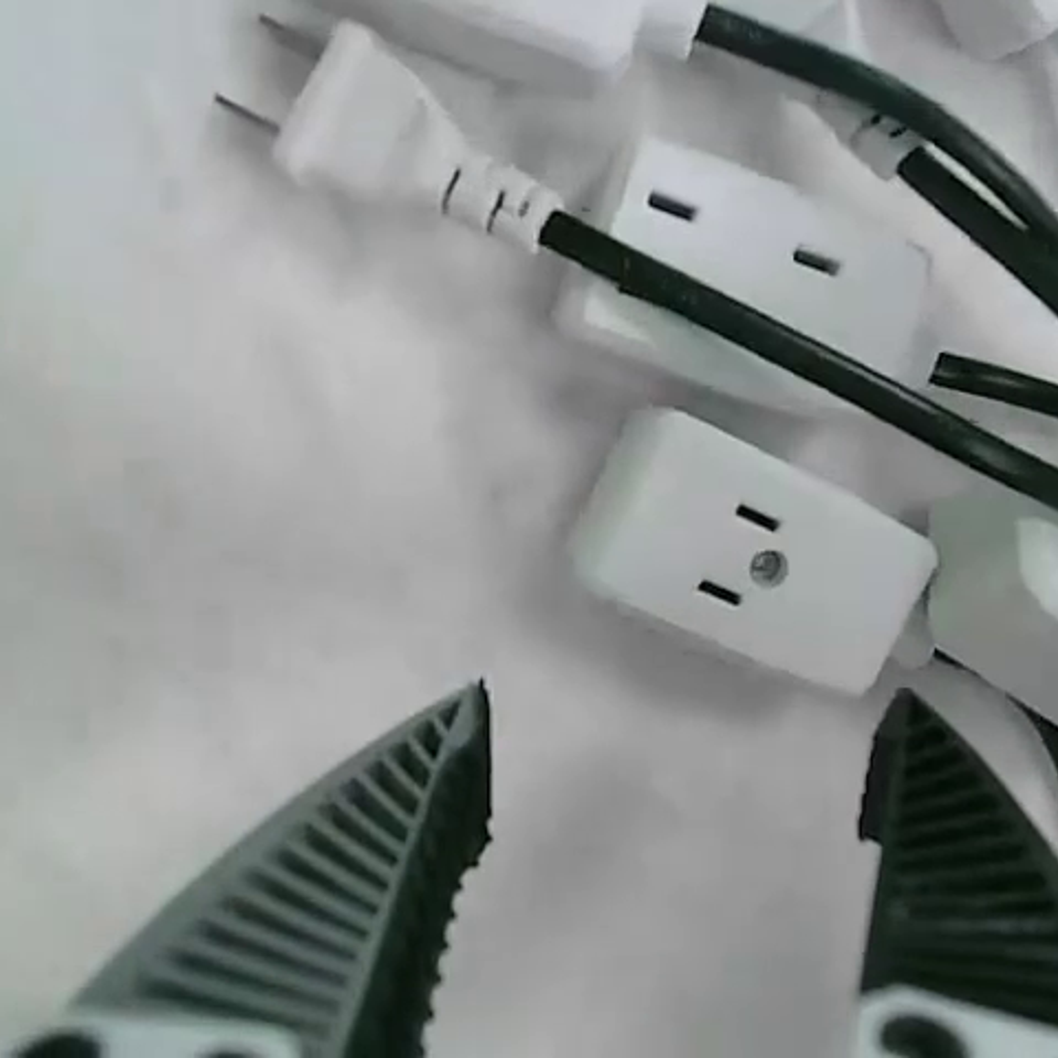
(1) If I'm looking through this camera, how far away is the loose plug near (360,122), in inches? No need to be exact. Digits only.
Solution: 6
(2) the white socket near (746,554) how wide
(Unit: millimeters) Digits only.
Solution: 29
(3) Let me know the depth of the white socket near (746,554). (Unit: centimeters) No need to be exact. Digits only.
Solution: 15
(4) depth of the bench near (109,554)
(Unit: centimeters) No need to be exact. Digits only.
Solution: 16
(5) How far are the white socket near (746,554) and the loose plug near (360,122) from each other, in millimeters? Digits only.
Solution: 85
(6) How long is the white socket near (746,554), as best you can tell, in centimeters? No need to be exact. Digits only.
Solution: 5
